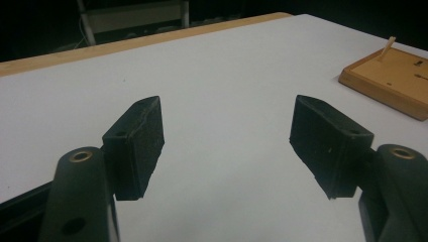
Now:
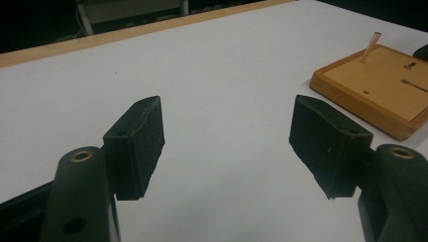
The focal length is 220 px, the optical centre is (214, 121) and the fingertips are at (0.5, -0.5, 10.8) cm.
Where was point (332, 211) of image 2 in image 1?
[330, 210]
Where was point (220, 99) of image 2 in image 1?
[224, 103]
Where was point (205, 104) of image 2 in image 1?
[209, 107]
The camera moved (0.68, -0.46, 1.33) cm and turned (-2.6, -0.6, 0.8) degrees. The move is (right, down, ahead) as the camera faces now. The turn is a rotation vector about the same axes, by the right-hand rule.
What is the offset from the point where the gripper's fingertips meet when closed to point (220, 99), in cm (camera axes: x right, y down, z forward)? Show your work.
Match in image 1: (224, 103)
Lens distortion: small
With the camera's turn undone = (224, 103) rotated by (2.6, 0.6, -0.8) degrees = (226, 93)
Parallax in x = 226 - 220 = 6 px, too small to triangulate
Depth: about 27.6 cm
Right of the camera = (x - centre x) * depth / focal length = (220 - 214) * 27.6 / 220 = 0.8 cm
Down from the camera = (y - centre y) * depth / focal length = (99 - 121) * 27.6 / 220 = -2.8 cm
Offset = (right, down, depth) - fingertips = (0.8, -2.8, 27.6) - (0.5, -0.5, 10.8) = (0.3, -2.3, 16.8) cm
Would closing now pinch that exact spot? no
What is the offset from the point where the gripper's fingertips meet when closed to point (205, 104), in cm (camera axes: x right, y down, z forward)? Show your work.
Match in image 1: (209, 107)
Lens distortion: small
With the camera's turn undone = (209, 107) rotated by (2.6, 0.6, -0.8) degrees = (211, 97)
Parallax in y = 97 - 104 = -7 px, too small to triangulate
Depth: about 26.7 cm
Right of the camera = (x - centre x) * depth / focal length = (205 - 214) * 26.7 / 220 = -1.1 cm
Down from the camera = (y - centre y) * depth / focal length = (104 - 121) * 26.7 / 220 = -2.1 cm
Offset = (right, down, depth) - fingertips = (-1.1, -2.1, 26.7) - (0.5, -0.5, 10.8) = (-1.6, -1.6, 15.9) cm
Would closing now pinch that exact spot? no
